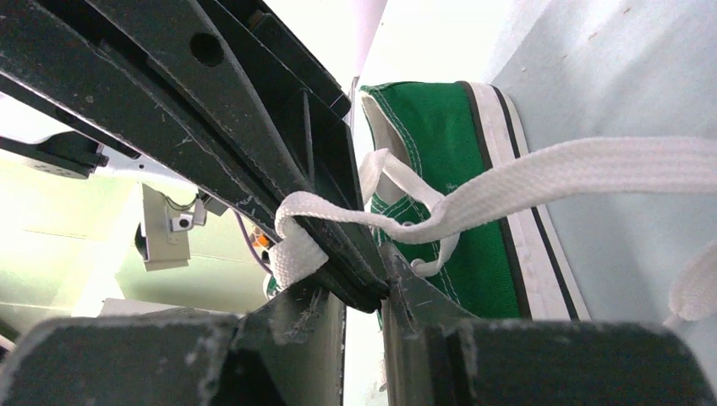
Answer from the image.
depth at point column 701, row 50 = 11.1 cm
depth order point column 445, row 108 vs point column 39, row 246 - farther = point column 39, row 246
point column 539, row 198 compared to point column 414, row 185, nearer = point column 539, row 198
